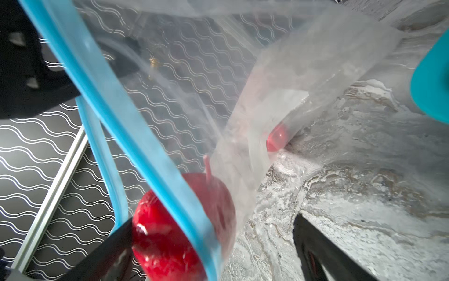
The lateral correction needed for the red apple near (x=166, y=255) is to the left.
